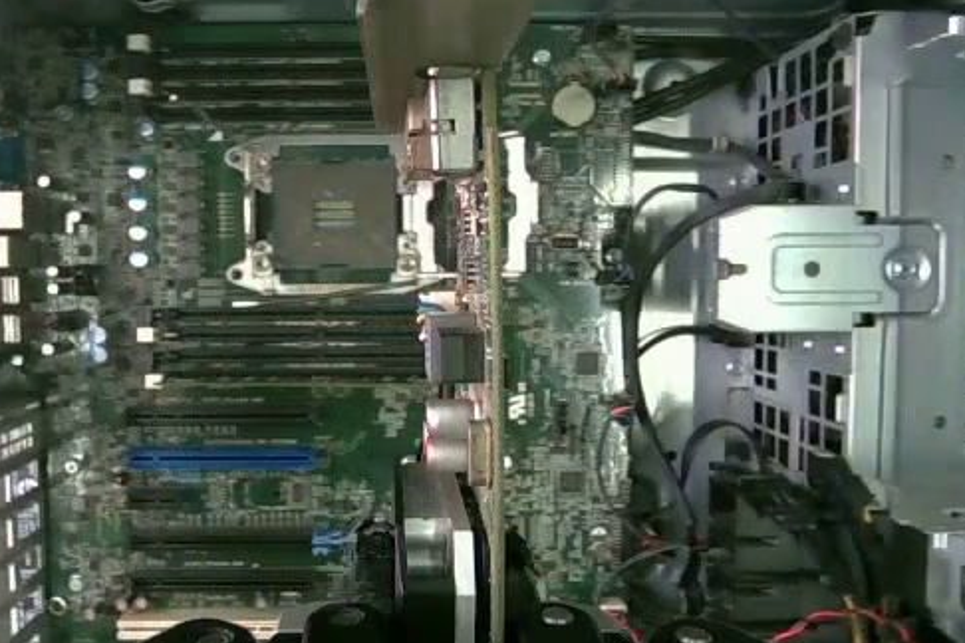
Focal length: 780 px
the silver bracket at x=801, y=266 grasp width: 4.8 cm
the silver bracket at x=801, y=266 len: 8.7 cm
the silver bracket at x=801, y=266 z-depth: 29.5 cm
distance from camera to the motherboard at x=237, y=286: 37.4 cm
